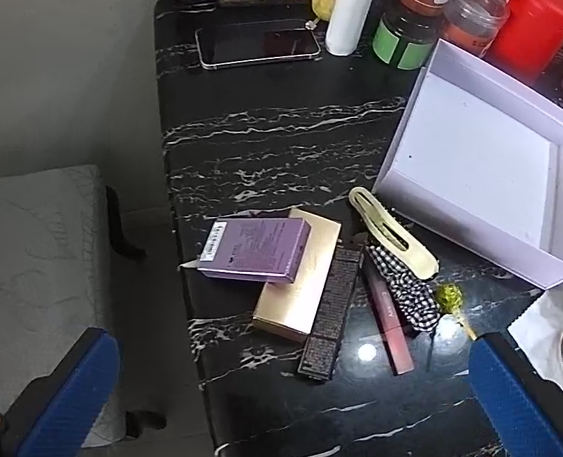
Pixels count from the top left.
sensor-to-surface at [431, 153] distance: 43.7 cm.
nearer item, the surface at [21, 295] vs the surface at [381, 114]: The surface at [381, 114].
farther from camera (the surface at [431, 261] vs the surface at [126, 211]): The surface at [126, 211].
